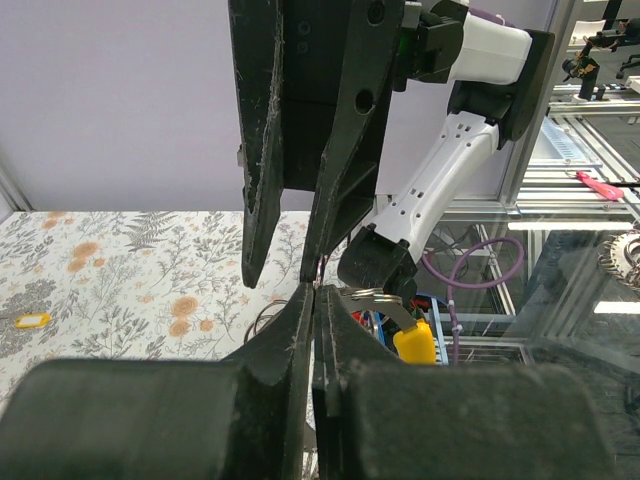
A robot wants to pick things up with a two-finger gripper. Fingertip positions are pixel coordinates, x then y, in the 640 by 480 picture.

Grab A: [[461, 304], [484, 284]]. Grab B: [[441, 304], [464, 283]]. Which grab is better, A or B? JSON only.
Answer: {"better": "B", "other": "finger_hits_object"}

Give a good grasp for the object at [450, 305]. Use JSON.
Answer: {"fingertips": [[472, 282], [503, 303]]}

